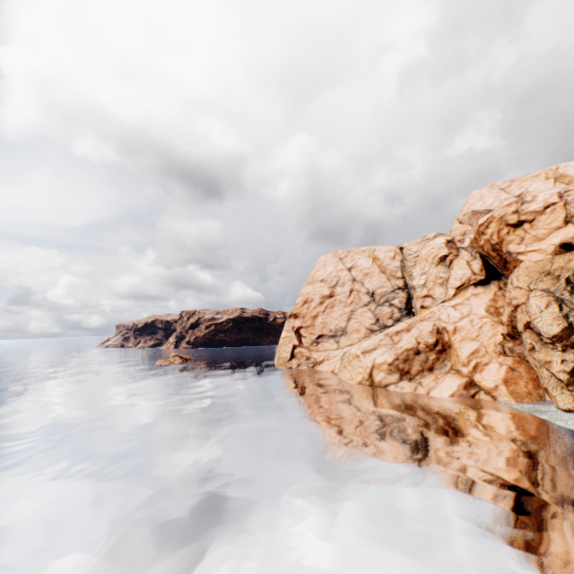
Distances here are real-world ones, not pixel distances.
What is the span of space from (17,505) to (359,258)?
6822 centimetres

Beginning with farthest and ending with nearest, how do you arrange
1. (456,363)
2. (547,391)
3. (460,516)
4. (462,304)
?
(462,304), (456,363), (547,391), (460,516)

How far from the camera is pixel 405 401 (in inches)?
1206

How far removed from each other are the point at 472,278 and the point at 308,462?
38.6 m

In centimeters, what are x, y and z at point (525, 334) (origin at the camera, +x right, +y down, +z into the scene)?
(2446, 484, 2948)

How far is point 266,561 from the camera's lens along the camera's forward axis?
1048cm

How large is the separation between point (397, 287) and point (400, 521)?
53.8 metres

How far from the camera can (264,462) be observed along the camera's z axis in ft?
59.3

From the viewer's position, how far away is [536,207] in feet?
132

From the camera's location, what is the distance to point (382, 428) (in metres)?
23.2

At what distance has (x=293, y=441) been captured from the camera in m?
21.1

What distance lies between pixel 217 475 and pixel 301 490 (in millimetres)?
5128

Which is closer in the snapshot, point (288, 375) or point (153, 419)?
point (153, 419)

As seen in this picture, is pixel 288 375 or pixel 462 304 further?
pixel 288 375

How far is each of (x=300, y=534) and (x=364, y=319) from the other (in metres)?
53.0

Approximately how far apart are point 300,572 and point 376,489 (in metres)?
6.35

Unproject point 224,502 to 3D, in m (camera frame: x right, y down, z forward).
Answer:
(-3.06, 10.60, 14.10)

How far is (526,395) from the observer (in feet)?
96.1

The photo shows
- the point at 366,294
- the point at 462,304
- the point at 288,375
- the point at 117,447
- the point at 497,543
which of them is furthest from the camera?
the point at 366,294

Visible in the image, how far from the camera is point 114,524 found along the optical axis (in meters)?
12.8

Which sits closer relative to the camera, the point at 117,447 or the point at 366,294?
the point at 117,447

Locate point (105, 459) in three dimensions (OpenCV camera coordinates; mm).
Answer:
(-12122, 11524, 19156)

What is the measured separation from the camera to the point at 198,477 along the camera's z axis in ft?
54.2
